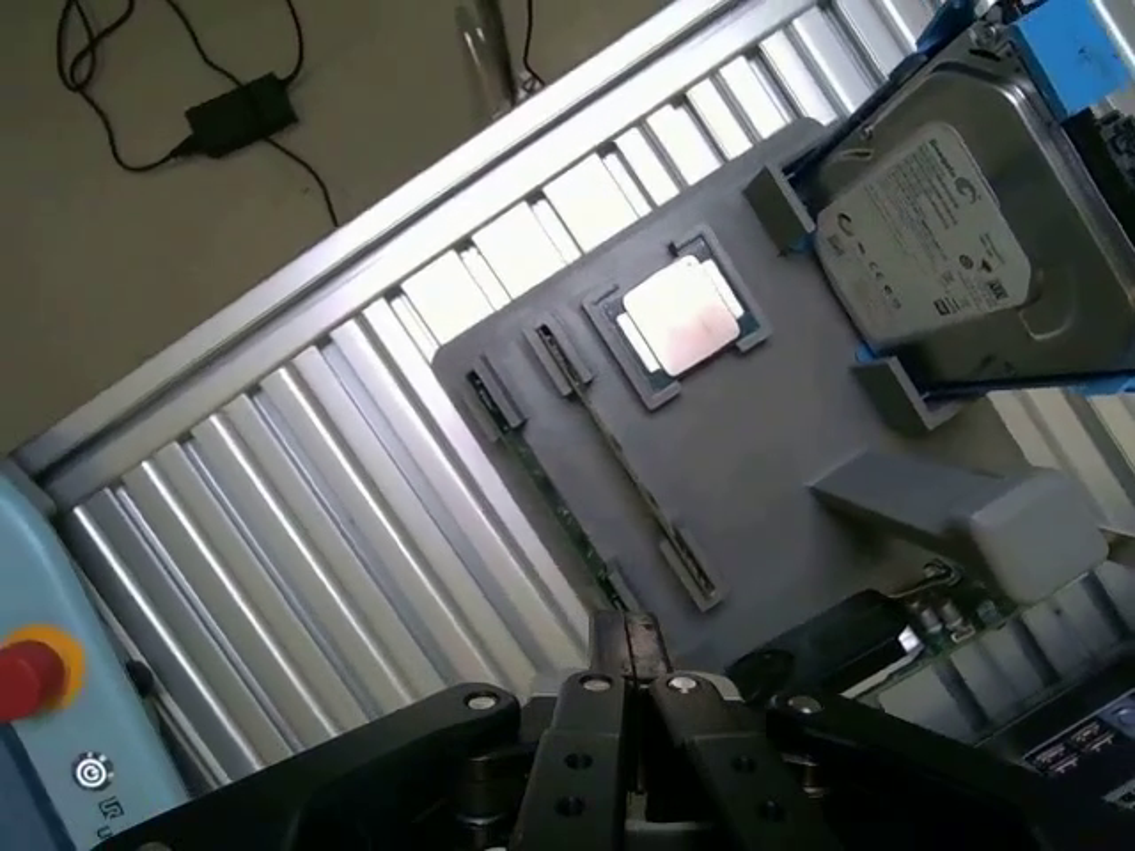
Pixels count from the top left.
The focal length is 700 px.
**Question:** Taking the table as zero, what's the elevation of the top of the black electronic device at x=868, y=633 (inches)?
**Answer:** 3.2 inches

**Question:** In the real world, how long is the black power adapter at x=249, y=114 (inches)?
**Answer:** 6.7 inches

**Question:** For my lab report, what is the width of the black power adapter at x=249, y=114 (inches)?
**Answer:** 3.6 inches

